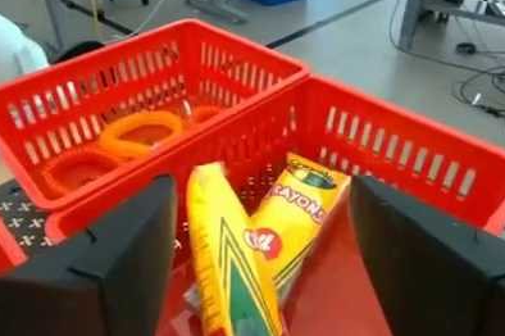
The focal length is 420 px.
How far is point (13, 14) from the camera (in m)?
3.352
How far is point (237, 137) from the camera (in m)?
0.202
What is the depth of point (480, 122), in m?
1.929
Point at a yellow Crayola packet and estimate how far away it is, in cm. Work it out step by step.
Pixel: (301, 198)
Endpoints: (259, 207), (313, 238)
Size in pixels = sqrt((313 - 259)^2 + (238 - 207)^2) = 62 px
Real size: about 2.7 cm
Distance from the camera = focal length * real size / size in pixels = 420 * 2.7 / 62 = 18.3 cm
